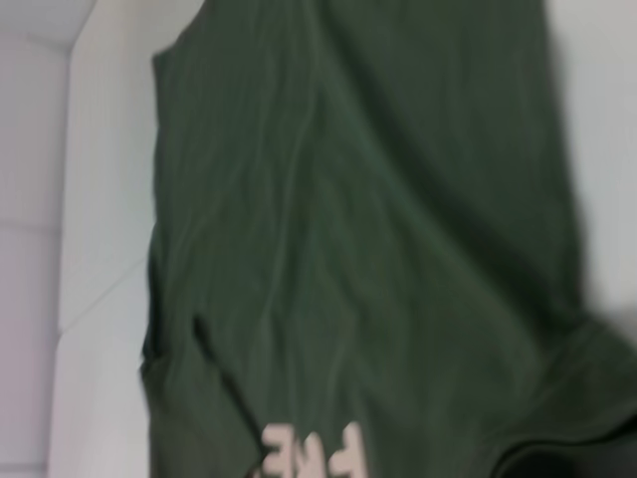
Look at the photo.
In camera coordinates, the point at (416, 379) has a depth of 0.335 metres.
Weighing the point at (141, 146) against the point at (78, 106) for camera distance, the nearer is the point at (141, 146).
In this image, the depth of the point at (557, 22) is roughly 0.311 metres.
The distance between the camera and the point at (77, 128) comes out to 1.072 metres.
